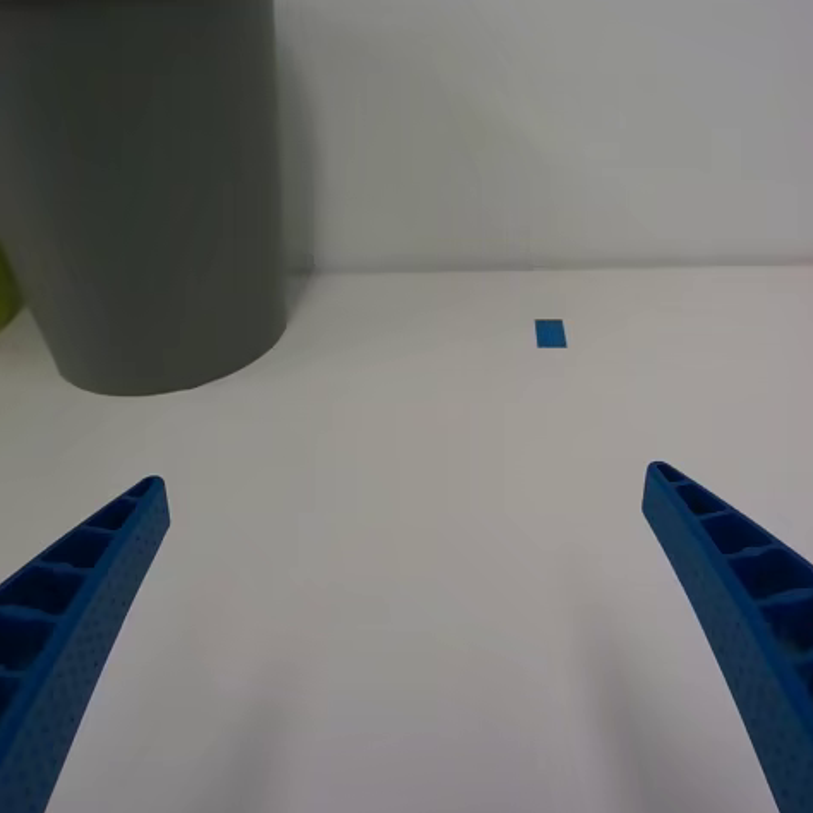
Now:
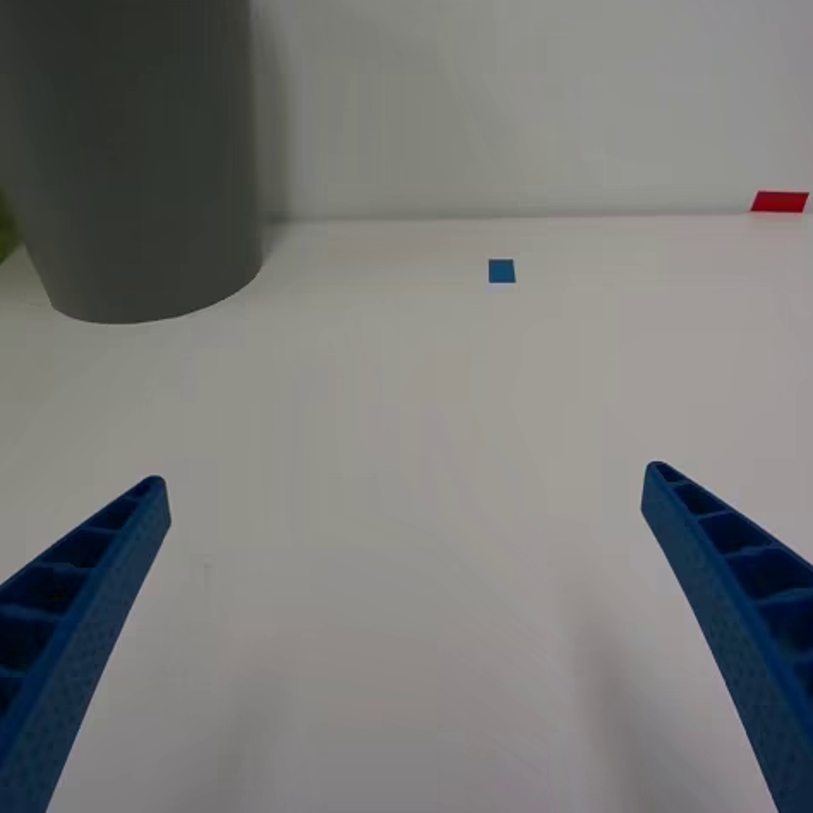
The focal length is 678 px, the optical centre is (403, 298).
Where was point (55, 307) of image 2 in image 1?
[61, 375]
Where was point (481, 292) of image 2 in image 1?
[528, 358]
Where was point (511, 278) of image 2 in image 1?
[561, 340]
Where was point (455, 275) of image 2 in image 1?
[499, 337]
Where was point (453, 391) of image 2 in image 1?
[503, 483]
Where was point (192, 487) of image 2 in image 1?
[201, 607]
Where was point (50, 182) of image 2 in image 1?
[55, 243]
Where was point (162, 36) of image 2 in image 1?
[176, 84]
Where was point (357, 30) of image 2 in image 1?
[390, 71]
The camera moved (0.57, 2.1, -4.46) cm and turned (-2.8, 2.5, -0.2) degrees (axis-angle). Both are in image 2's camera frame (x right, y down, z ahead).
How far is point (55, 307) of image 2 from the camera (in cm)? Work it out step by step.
In image 1: (61, 375)
Lens distortion: small
Corrected for the turn = (61, 375) rotated by (2.8, -2.5, 0.2) degrees = (24, 342)
Parallax in y = 342 - 307 = 35 px
Pixels from centre = 342 - 298 = 44 px
Depth = (focal length * move down - pixels from centre * move ahead) / parallax = (678 * 2.1 - 44 * (-4.46)) / 35 = (1423.8 - (-196.24)) / 35 = 1620.04 / 35 = 46.3 cm
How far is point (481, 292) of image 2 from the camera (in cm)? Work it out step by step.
In image 1: (528, 358)
Lens distortion: small
Corrected for the turn = (528, 358) rotated by (2.8, -2.5, 0.2) degrees = (497, 325)
Parallax in y = 325 - 292 = 33 px
Pixels from centre = 325 - 298 = 27 px
Depth = (focal length * move down - pixels from centre * move ahead) / parallax = (678 * 2.1 - 27 * (-4.46)) / 33 = (1423.8 - (-120.42)) / 33 = 1544.22 / 33 = 46.8 cm
